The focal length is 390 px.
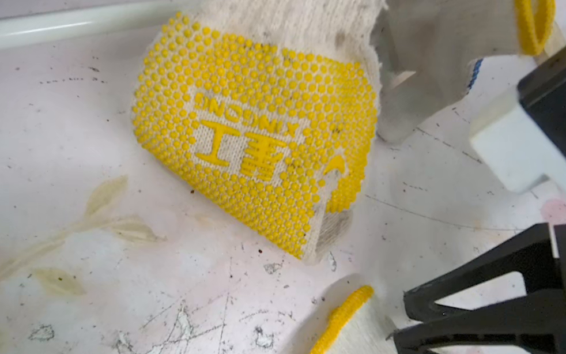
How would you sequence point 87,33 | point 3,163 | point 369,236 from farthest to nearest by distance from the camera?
point 369,236 > point 87,33 > point 3,163

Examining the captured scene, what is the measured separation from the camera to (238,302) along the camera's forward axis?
21.1cm

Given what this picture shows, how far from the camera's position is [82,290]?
17.9cm

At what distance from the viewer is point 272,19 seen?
158 mm

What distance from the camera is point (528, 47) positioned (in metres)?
0.210

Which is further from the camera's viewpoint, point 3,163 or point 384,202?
point 384,202

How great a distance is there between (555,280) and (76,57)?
0.275 metres

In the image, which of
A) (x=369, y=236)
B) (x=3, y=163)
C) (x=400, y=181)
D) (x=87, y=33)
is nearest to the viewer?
(x=3, y=163)

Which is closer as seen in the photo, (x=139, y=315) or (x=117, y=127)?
(x=139, y=315)

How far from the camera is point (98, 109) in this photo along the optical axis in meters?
0.213

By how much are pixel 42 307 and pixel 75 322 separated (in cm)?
1.7

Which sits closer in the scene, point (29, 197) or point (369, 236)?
point (29, 197)

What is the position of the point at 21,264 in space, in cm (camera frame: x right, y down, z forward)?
(-12.6, 4.0, 17.1)

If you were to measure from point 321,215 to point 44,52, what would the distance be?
17.4cm

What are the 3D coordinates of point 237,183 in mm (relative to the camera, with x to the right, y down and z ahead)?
(-22, 3, 183)

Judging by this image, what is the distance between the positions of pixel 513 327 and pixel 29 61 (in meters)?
0.264

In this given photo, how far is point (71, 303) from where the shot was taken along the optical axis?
17.5 centimetres

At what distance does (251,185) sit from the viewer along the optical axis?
0.183 m

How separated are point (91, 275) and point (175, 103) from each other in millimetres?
92

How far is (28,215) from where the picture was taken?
0.180 meters

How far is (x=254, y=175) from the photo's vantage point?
18.1cm

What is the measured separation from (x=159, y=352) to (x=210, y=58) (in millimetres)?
134

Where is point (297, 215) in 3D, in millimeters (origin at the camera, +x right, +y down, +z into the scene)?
(6, 18, 186)
